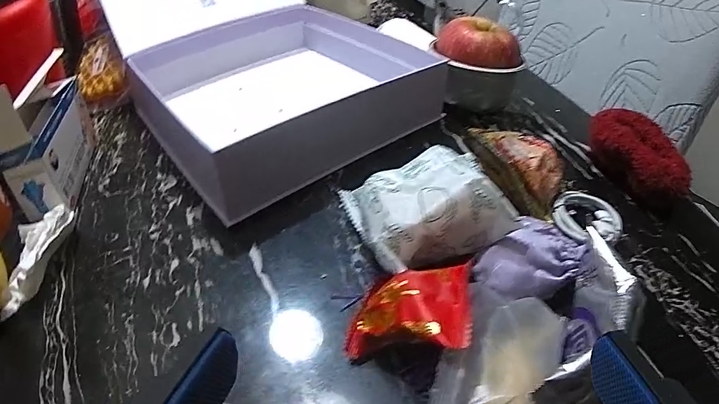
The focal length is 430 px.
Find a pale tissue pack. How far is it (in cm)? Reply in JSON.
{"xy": [432, 214], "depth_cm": 21.8}
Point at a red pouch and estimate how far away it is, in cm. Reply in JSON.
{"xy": [412, 313], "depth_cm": 18.6}
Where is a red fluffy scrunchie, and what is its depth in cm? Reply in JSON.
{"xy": [638, 152], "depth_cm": 30.7}
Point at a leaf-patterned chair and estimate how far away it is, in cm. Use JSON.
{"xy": [608, 27], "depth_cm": 51.6}
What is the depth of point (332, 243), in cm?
26.6
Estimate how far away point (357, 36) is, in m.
0.424
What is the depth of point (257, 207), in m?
0.278
